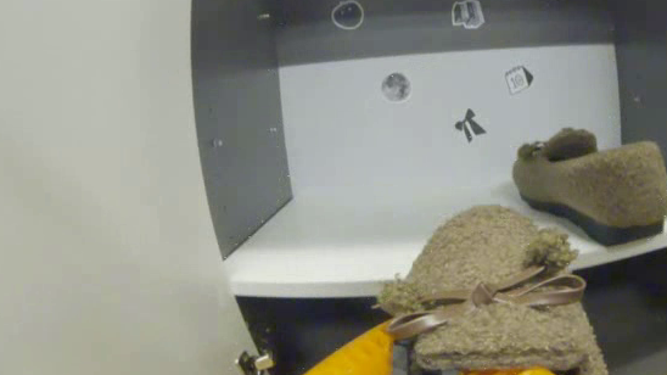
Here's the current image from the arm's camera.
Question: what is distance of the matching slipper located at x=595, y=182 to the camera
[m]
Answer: 0.234 meters

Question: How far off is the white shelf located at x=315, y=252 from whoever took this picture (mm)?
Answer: 336 millimeters

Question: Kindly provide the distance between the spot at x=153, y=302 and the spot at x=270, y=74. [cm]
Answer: 37.7 centimeters

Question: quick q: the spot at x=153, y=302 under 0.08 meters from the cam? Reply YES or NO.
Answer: NO

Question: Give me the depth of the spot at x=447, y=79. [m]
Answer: 0.495 meters

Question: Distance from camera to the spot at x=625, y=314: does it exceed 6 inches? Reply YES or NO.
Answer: YES

